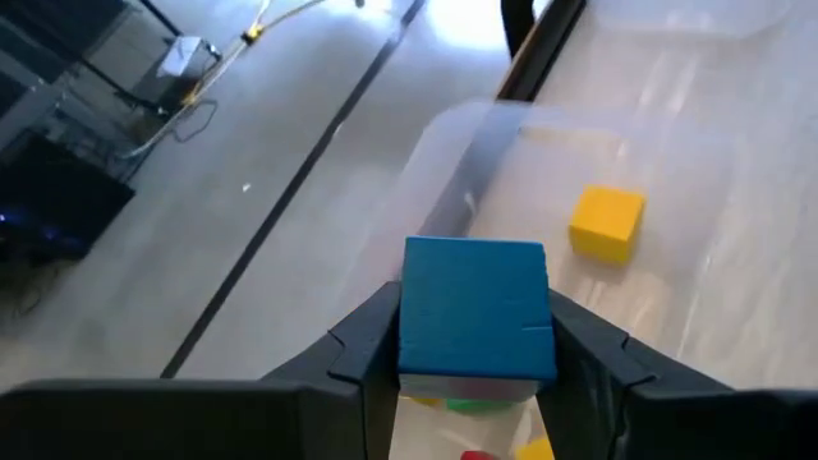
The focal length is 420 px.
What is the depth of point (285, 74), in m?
2.250
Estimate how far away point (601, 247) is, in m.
0.214
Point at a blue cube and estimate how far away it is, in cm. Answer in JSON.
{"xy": [476, 307], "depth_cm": 8.0}
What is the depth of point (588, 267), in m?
0.228
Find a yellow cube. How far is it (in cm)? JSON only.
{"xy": [607, 222], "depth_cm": 20.2}
